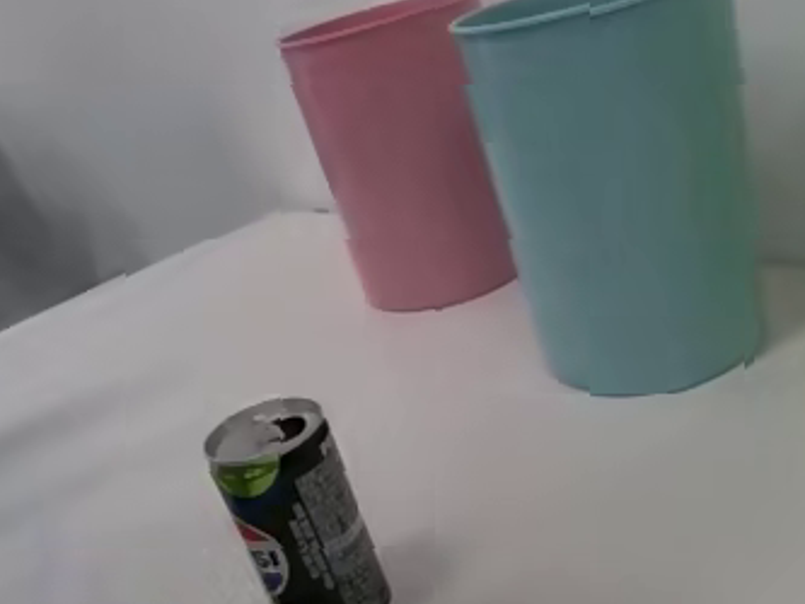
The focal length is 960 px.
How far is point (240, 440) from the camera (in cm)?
39.5
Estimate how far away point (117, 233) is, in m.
1.654
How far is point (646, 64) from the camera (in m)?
0.487
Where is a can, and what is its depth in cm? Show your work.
Location: (284, 481)
Edge pixels: (247, 546), (353, 499)
Apparent size = sqrt((353 - 247)^2 + (546 - 499)^2) = 116 px
Physical size: about 4.8 cm
Distance from the camera = focal length * physical size / apparent size = 960 * 4.8 / 116 = 39.7 cm
